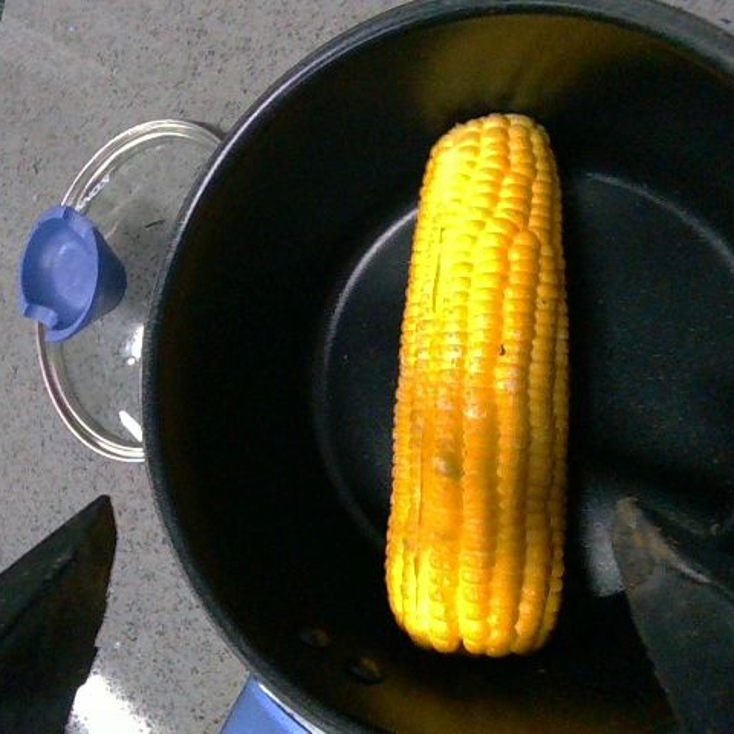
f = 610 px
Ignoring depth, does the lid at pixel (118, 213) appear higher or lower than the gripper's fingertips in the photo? higher
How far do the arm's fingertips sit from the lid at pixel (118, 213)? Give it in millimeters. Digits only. 271
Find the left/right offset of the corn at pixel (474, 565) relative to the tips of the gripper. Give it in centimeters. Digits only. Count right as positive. 3.8
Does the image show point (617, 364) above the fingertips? yes
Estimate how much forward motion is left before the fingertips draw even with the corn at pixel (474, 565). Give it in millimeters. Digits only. 39
